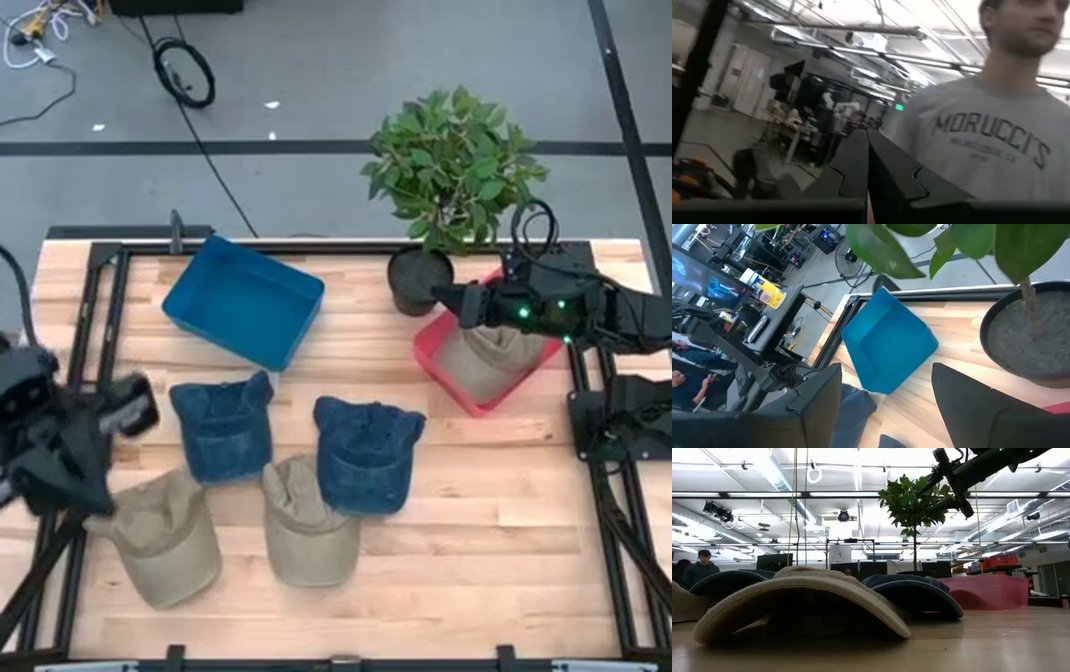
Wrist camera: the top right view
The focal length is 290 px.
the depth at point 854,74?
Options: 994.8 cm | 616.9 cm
616.9 cm
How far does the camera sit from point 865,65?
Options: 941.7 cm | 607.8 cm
607.8 cm
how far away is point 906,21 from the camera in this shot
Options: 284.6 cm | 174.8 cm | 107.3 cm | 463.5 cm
463.5 cm
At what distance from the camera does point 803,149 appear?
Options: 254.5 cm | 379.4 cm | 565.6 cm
565.6 cm
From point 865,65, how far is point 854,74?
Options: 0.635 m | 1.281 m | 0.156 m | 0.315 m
0.315 m
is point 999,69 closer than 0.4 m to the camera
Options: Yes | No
No
